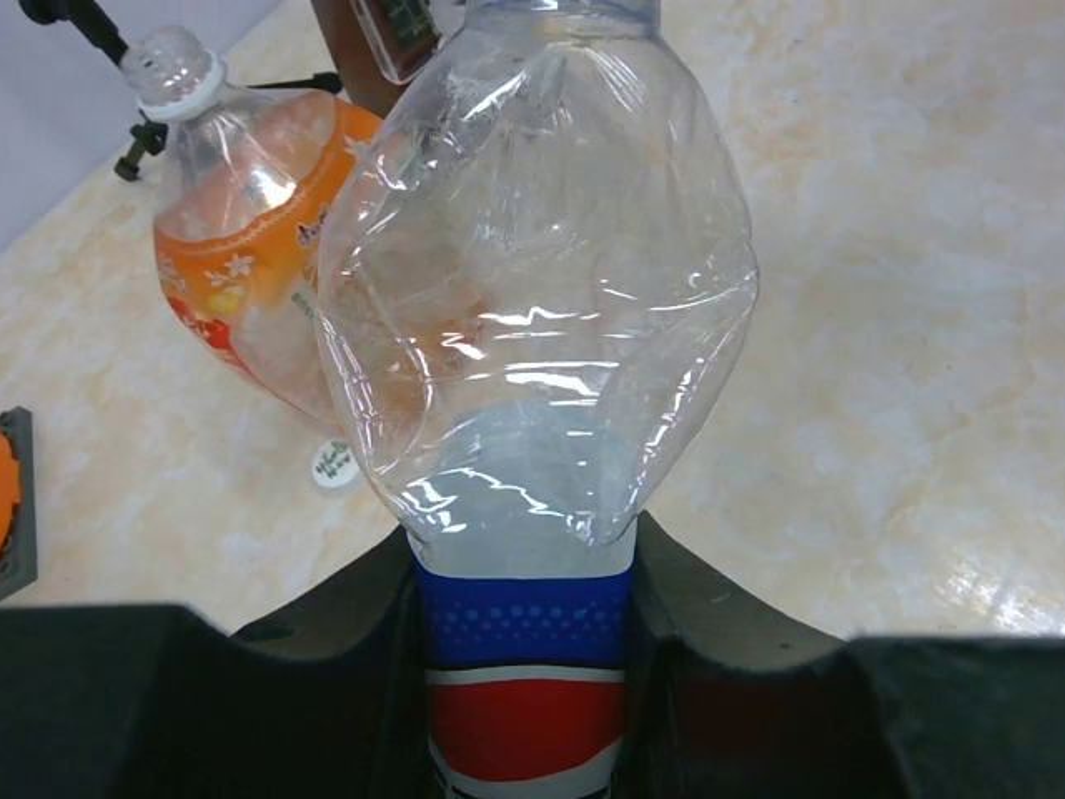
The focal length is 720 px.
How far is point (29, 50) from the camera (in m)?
0.531
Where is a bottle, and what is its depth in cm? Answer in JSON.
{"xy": [539, 265], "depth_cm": 9.3}
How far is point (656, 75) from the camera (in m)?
0.097
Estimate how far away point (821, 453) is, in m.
0.301
